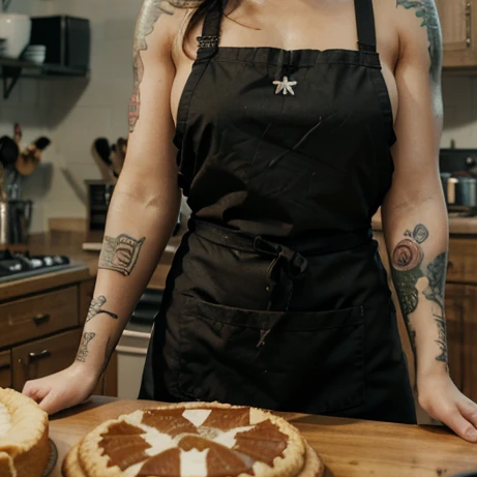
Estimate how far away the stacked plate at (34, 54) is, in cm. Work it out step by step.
Opposite edges: (20, 55), (46, 55)
True size ≈ 10.6 cm
Size in pixels = 46 - 20 = 26 px
Focal length ≈ 890 px
Distance from the camera = focal length * true size / size in pixels = 890 * 10.6 / 26 = 362.8 cm
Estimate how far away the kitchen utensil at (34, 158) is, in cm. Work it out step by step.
Opposite edges: (43, 135), (20, 175)
True size ≈ 19.5 cm
Size in pixels = sqrt((43 - 20)^2 + (175 - 135)^2) = 46 px
Distance from the camera = focal length * true size / size in pixels = 890 * 19.5 / 46 = 377.3 cm
